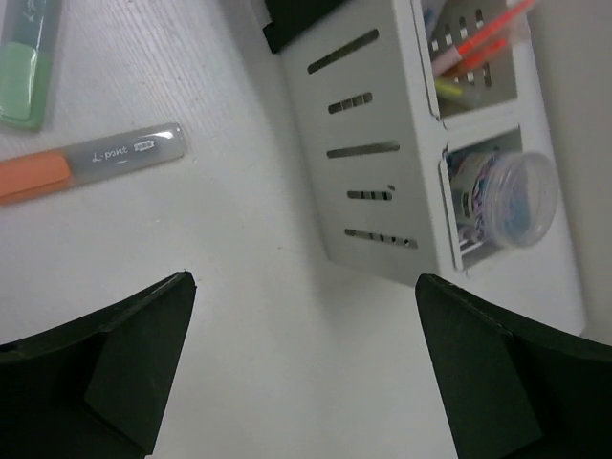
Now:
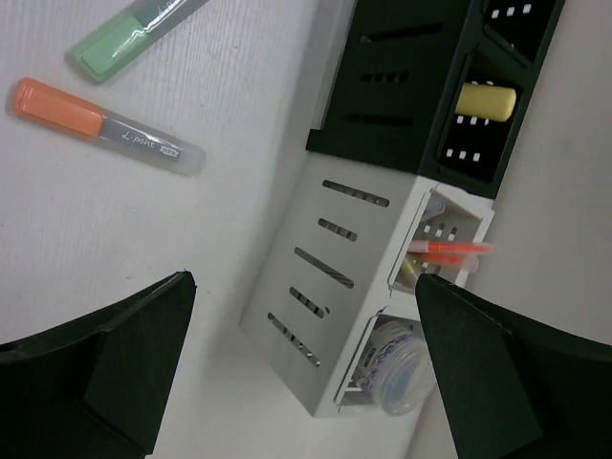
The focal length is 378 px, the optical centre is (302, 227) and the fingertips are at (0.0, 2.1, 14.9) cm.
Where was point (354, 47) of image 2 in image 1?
out of view
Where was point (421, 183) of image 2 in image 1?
out of view
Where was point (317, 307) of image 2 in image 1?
[384, 192]
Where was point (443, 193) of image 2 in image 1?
out of view
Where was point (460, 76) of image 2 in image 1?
out of view
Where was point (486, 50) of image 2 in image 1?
out of view
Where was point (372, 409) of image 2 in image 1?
[504, 254]
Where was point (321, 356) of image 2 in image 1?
[416, 235]
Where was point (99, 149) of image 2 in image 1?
[87, 188]
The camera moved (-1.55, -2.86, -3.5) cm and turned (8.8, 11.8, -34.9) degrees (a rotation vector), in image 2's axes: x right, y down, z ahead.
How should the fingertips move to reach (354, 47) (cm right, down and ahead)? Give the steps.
Match in image 1: out of view, so can't triangulate
Estimated depth ~ 30.1 cm
Right of the camera ~ 4.1 cm
Down from the camera ~ -14.5 cm
Offset = (right, down, depth) - fingertips = (4.1, -14.5, 30.1) - (0.0, 2.1, 14.9) = (4.1, -16.6, 15.2) cm
Between the fingers? no
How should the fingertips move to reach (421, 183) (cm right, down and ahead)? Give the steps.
Match in image 1: out of view, so can't triangulate
Estimated depth ~ 24.8 cm
Right of the camera = (x - centre x) * depth / focal length = (421 - 302) * 24.8 / 378 = 7.8 cm
Down from the camera = (y - centre y) * depth / focal length = (183 - 227) * 24.8 / 378 = -2.9 cm
Offset = (right, down, depth) - fingertips = (7.8, -2.9, 24.8) - (0.0, 2.1, 14.9) = (7.8, -5.0, 9.9) cm
Between the fingers? no
